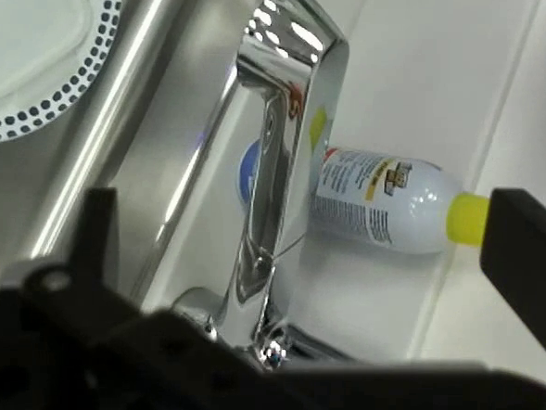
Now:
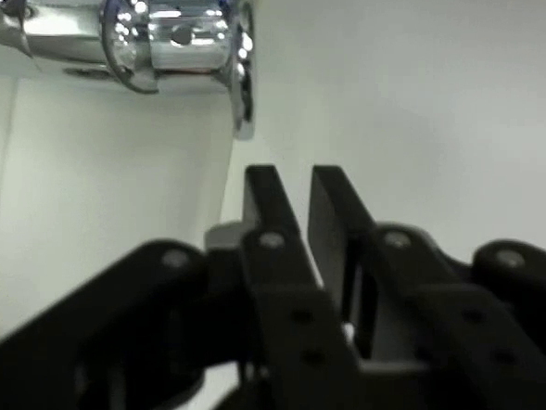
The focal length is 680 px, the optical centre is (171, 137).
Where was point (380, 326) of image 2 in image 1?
on the gripper
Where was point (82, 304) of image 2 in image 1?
on the gripper
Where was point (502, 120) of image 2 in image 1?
out of view
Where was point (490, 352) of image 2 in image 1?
on the gripper
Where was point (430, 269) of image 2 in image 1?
on the gripper
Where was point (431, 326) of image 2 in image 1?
on the gripper
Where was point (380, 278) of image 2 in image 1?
on the gripper
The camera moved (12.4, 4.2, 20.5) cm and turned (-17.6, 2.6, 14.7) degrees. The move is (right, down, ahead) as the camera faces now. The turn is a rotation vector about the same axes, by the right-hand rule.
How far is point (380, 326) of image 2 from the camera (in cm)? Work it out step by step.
Same point in image 1: it moves with the camera, so can't triangulate
Estimated depth ≈ 12.4 cm
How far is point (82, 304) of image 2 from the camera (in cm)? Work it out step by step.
Same point in image 1: it moves with the camera, so can't triangulate
Estimated depth ≈ 10.7 cm
